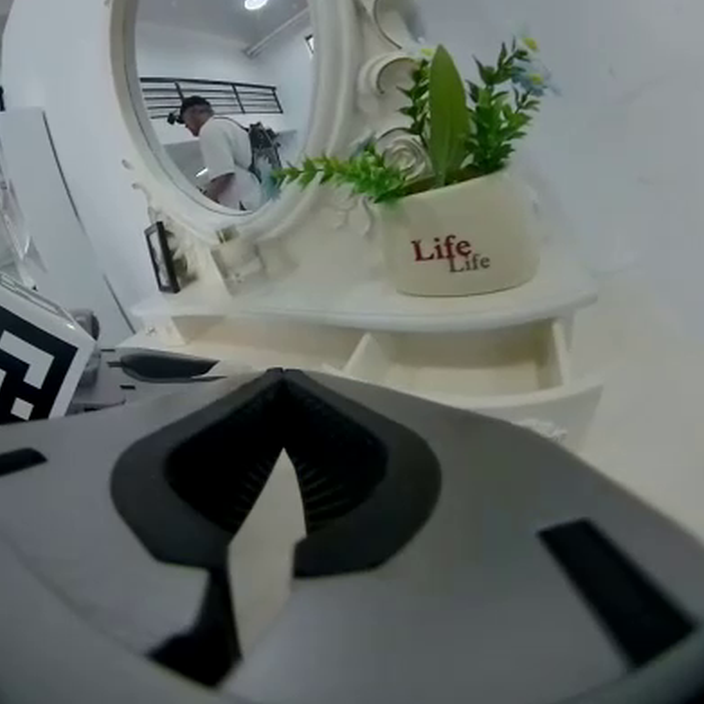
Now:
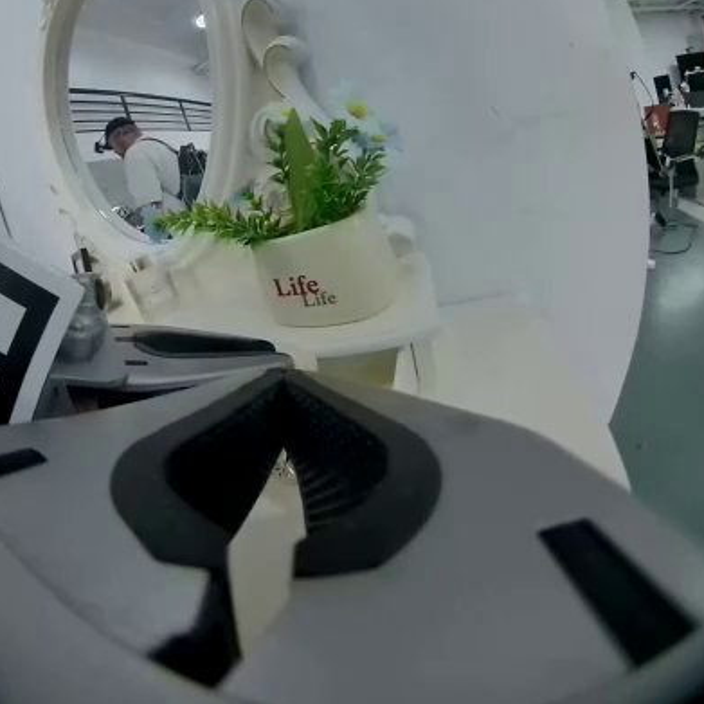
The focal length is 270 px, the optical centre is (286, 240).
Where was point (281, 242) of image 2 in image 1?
[422, 197]
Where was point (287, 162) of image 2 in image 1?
[425, 108]
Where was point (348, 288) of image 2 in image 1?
[501, 252]
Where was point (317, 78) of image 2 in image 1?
[426, 30]
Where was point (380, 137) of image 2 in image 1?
[540, 79]
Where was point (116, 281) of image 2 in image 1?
[193, 255]
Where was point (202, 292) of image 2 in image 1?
[291, 265]
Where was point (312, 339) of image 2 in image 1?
[454, 310]
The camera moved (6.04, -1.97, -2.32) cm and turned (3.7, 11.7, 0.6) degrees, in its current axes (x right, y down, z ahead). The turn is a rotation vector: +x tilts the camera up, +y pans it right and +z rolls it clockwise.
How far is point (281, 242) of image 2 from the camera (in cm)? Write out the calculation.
Same point in image 1: (422, 197)
Lens distortion: too large to triangulate
Estimated depth: about 21.0 cm
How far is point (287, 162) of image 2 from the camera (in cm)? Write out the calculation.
Same point in image 1: (425, 108)
Lens distortion: too large to triangulate
Estimated depth: about 21.6 cm
